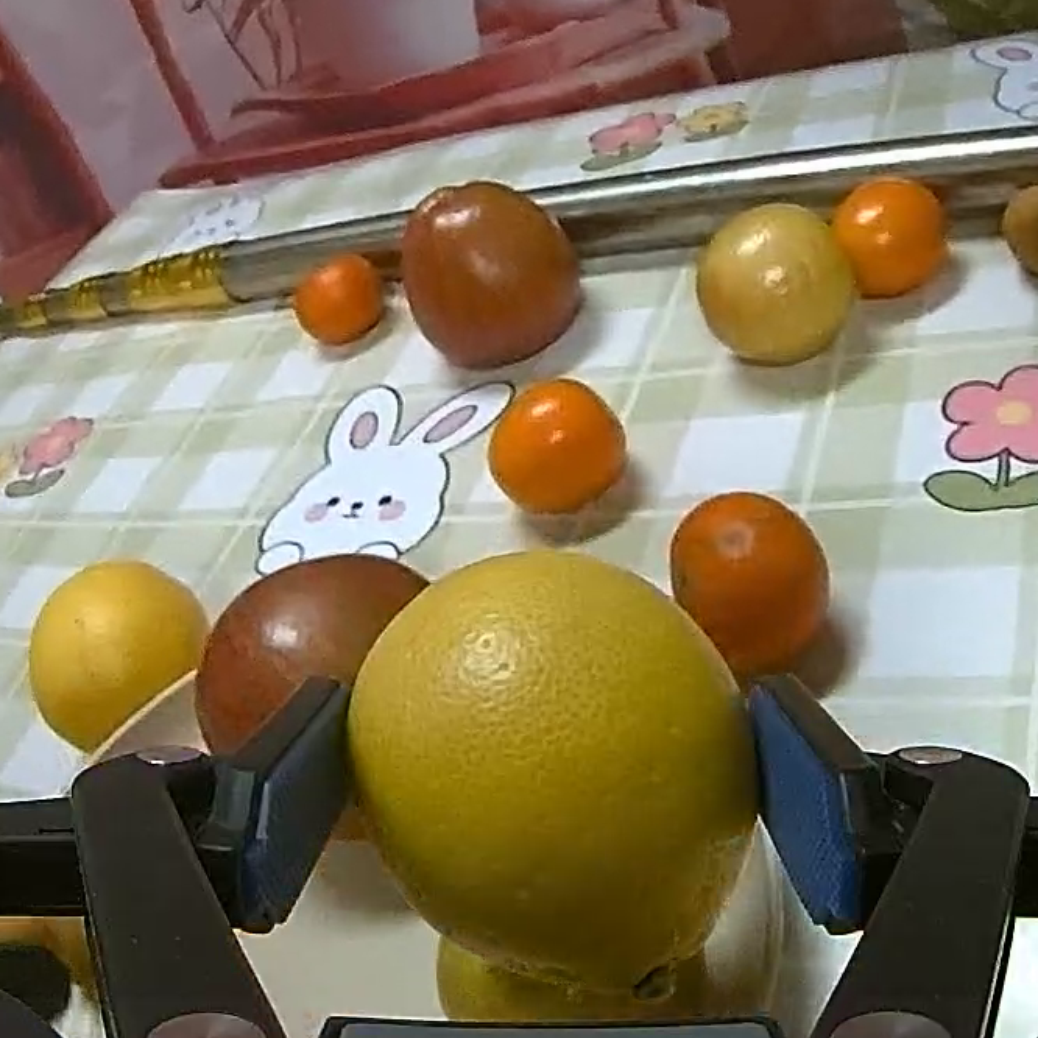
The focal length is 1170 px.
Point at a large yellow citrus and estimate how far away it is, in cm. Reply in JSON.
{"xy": [549, 759], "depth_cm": 11.4}
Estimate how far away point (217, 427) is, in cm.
45.0
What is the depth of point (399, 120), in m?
0.80
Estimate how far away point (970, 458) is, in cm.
28.7
